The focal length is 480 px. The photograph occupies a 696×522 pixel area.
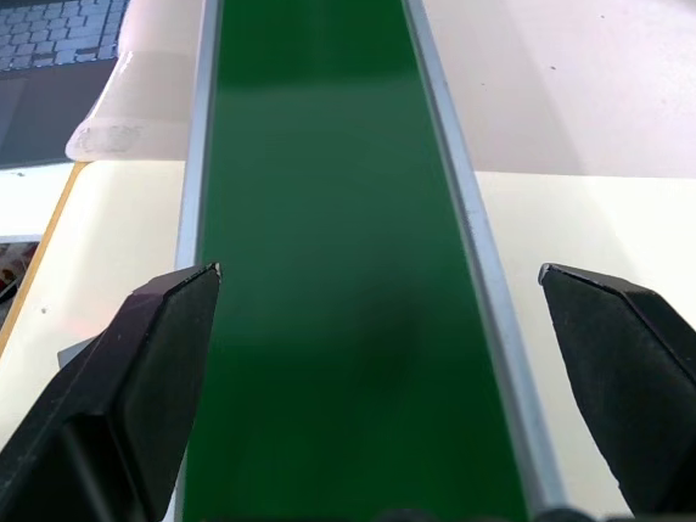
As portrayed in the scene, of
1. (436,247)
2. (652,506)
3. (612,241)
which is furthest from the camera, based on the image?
(612,241)

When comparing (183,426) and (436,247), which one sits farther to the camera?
(436,247)

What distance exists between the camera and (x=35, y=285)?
0.209 meters

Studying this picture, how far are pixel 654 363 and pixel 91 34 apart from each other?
45.1cm

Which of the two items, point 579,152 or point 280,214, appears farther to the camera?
point 579,152

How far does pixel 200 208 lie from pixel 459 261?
3.33 inches

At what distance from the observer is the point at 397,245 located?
13.8cm

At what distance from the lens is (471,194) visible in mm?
151

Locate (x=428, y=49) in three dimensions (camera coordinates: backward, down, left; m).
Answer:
(-0.183, -0.082, -0.031)

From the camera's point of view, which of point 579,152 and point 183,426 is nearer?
point 183,426

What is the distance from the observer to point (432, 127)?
16.3 cm

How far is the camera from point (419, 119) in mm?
164

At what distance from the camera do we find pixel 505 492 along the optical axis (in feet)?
0.347

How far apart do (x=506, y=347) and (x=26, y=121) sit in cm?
37.0

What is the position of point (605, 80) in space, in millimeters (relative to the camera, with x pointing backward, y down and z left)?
(-272, -103, -147)

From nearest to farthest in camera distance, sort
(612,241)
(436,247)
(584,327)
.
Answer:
(584,327) → (436,247) → (612,241)

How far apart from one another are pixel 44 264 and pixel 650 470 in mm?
233

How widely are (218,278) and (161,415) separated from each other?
39 millimetres

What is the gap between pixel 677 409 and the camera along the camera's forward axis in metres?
0.066

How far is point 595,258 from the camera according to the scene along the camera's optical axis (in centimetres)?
19.6

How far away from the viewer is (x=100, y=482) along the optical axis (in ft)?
0.203

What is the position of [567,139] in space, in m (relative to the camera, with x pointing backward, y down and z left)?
(-0.253, -0.065, -0.116)
